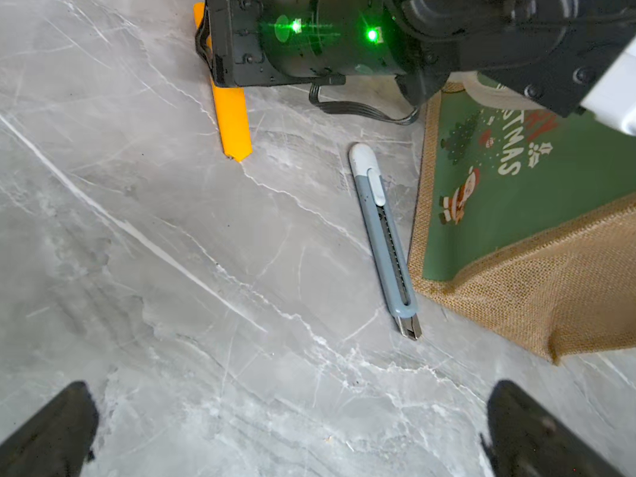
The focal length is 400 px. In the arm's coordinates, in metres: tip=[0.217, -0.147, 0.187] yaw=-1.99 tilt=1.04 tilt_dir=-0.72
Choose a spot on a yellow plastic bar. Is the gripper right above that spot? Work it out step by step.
Yellow plastic bar: pixel (230, 106)
Going straight down, the gripper lands at: (154, 409)
Gap right in the picture ≈ 0.025 m
Gap up in the picture ≈ 0.206 m
Picture right, in the arm's axes = (cos(yaw), sin(yaw)) = (cos(-1.99), sin(-1.99)) = (-0.407, -0.913)
Picture up, in the arm's axes = (-sin(yaw), cos(yaw)) = (0.913, -0.407)
Move = gap right × picture right + gap up × picture up = 0.025 × (-0.407, -0.913) + 0.206 × (0.913, -0.407) = (0.178, -0.107) m
Target = tip + move = (0.217, -0.147) + (0.178, -0.107) = (0.395, -0.254) m
Distance to move = √(0.178² + (-0.107)²) = 0.208 m
Lined up (within 0.02 m)? 0.208 ≥ 0.02, so no
